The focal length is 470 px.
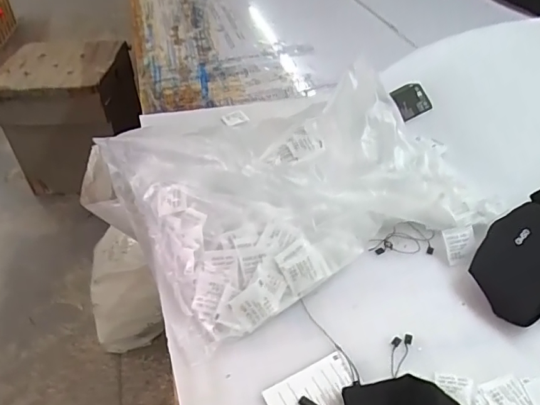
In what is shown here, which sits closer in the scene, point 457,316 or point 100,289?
point 457,316

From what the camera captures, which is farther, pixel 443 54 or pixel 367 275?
pixel 443 54

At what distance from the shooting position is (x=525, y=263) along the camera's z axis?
1.737 ft

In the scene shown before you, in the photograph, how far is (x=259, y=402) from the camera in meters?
0.444

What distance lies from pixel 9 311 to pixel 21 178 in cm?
84.1

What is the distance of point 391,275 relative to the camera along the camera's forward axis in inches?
21.80

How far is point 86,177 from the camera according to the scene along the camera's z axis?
1275 millimetres

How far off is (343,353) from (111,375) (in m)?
1.055

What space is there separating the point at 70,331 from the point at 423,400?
128.5 centimetres

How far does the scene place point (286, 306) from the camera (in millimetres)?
519

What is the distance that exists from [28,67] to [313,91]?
1.434 meters

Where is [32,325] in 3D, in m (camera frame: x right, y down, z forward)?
(-0.733, 0.380, 1.475)

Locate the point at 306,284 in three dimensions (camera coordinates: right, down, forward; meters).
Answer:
(0.041, 0.092, 0.523)

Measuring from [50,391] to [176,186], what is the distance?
1.049 metres

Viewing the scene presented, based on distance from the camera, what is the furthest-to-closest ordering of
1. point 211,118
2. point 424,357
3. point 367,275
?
1. point 211,118
2. point 367,275
3. point 424,357

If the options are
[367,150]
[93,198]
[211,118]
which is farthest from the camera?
[93,198]

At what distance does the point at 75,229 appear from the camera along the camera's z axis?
1.836 meters

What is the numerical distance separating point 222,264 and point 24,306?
131.4cm

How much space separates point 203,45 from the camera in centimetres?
120.0

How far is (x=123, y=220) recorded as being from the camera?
112.9cm

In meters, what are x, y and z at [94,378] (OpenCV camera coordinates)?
(-0.492, 0.495, 1.335)

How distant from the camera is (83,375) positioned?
1.344m

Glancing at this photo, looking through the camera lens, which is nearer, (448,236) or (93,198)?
(448,236)
